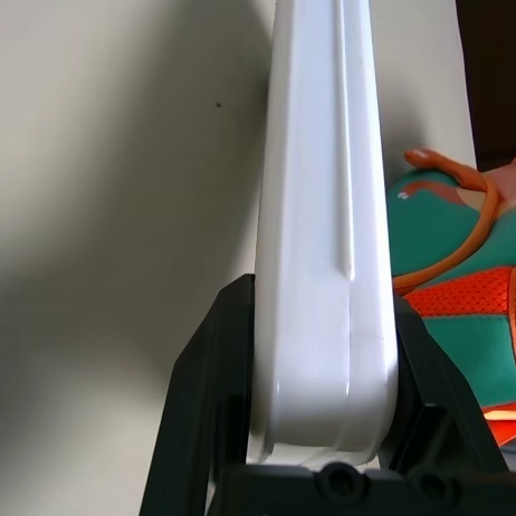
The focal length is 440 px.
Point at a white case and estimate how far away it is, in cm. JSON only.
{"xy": [326, 343], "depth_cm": 8.9}
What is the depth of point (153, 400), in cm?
16.6
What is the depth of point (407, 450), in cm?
8.7
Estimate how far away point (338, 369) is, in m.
0.088
